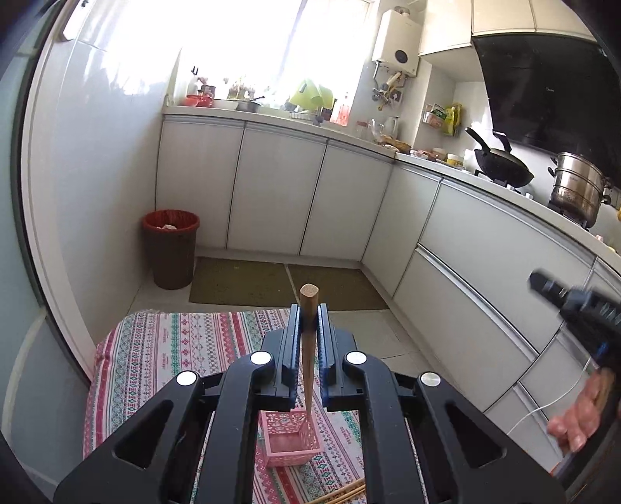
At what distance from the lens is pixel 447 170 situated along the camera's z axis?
0.794 metres

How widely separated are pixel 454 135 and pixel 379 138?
545 millimetres

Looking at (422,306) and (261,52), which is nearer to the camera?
(422,306)

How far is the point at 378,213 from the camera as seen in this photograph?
4.221 feet

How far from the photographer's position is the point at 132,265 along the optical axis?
0.756 meters

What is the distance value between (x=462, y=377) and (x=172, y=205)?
4.632 feet

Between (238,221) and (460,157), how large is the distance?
1340 mm

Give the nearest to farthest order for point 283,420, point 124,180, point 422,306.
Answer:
point 283,420 < point 124,180 < point 422,306

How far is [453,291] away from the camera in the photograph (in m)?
0.767

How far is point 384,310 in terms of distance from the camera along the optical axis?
3.797ft

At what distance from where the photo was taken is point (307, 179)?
1.098 metres

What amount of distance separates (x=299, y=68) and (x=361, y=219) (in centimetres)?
117.2

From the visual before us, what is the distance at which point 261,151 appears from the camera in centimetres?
97.8

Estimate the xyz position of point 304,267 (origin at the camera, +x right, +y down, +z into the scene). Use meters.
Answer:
(-0.035, 0.079, 1.348)

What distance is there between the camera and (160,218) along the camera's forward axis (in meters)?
0.899

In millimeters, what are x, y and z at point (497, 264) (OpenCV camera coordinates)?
(596, 35, 595)

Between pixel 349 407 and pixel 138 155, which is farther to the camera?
pixel 138 155
